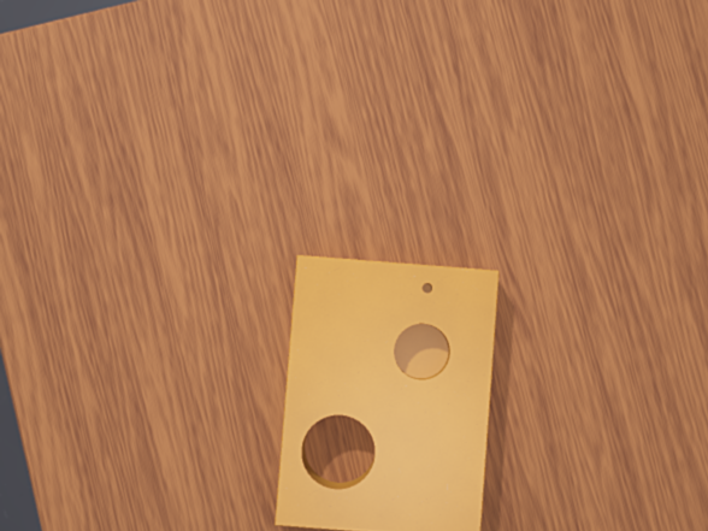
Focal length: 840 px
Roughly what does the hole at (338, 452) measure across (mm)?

Roughly 36 mm.

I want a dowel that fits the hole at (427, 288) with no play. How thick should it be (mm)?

Roughly 5 mm.

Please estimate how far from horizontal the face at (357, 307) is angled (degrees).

Roughly 0°.

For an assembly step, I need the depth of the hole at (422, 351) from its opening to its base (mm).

Roughly 12 mm.

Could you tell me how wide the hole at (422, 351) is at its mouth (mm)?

Roughly 27 mm.

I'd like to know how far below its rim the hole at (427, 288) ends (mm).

Roughly 8 mm.

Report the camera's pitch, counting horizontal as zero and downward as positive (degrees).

Roughly 85°.

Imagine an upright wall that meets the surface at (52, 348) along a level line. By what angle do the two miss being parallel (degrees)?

Roughly 90°.

